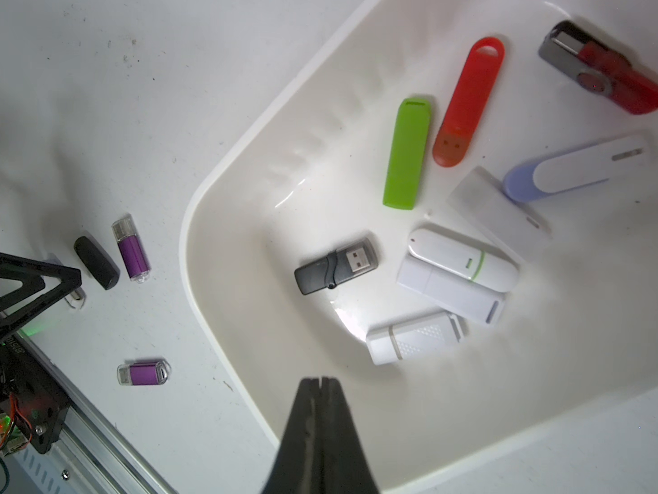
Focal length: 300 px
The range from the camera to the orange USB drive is sixteen centimetres.
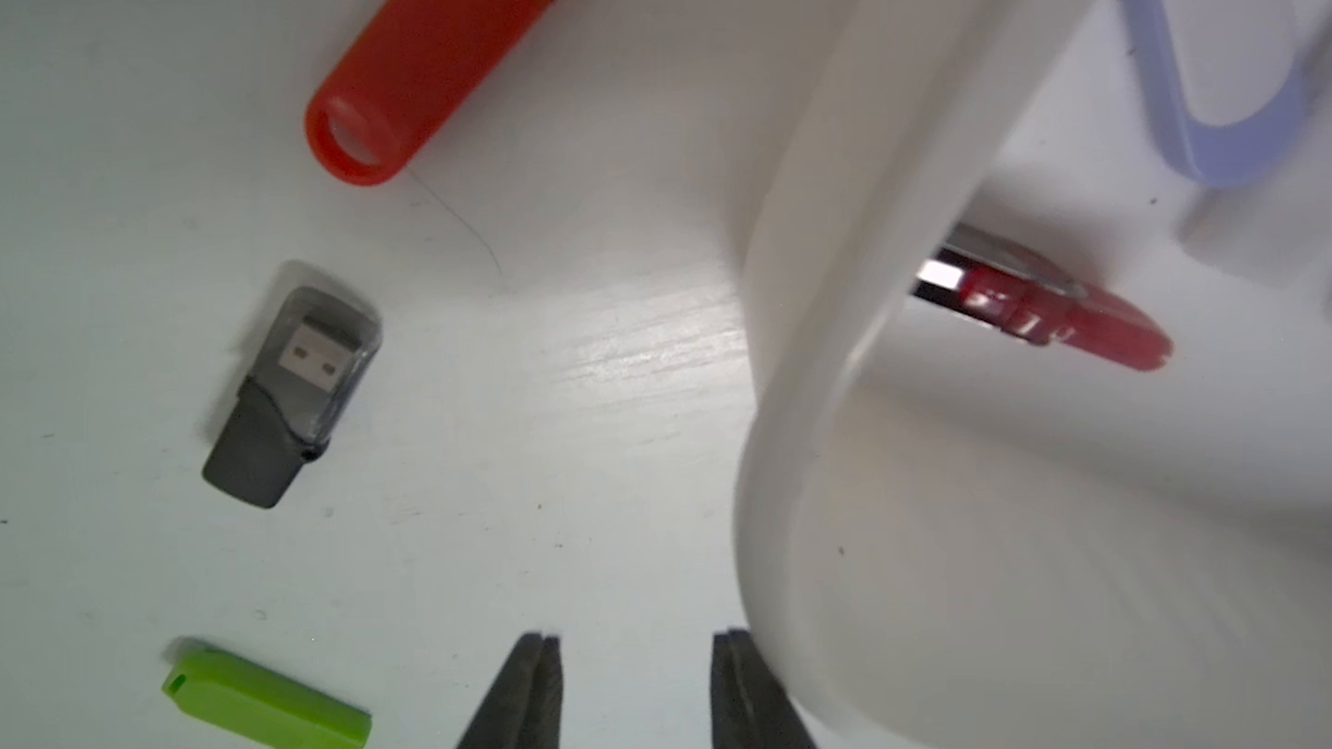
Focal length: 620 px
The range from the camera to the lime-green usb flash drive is eighteen centimetres.
